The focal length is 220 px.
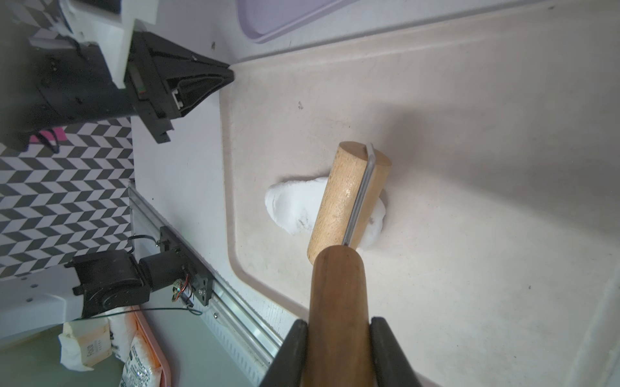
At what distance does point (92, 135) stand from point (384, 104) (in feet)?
2.255

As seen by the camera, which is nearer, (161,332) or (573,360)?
(573,360)

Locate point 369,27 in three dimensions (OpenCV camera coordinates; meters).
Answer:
(0.040, -0.131, 0.175)

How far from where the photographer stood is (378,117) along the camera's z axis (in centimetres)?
18.2

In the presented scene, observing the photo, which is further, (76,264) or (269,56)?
(76,264)

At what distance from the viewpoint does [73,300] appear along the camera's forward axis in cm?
30.8

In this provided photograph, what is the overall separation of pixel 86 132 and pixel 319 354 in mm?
725

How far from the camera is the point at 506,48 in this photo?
133 mm

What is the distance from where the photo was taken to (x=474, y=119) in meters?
0.148

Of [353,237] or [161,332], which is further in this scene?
[161,332]

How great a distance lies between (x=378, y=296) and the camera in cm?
20.9

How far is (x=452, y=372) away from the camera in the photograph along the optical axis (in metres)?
0.180

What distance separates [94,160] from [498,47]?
0.782 metres

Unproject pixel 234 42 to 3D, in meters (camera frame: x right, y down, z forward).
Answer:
(-0.101, -0.176, 0.258)

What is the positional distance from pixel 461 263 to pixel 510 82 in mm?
118

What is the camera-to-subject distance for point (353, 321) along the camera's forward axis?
8.0 cm

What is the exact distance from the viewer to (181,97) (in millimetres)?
248
